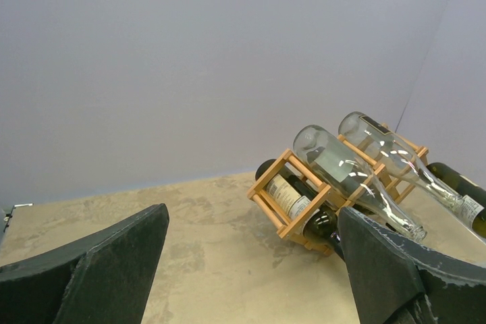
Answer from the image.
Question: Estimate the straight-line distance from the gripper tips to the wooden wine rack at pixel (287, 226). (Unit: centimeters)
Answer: It measures 37.6 cm.

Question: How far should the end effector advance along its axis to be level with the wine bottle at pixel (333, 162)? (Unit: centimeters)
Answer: Around 29.4 cm to go.

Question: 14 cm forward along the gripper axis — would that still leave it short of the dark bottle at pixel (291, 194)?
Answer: yes

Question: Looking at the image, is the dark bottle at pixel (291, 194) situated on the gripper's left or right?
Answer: I'm going with right.

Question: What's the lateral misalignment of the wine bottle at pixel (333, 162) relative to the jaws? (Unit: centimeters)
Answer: 13.5 cm right, approximately.

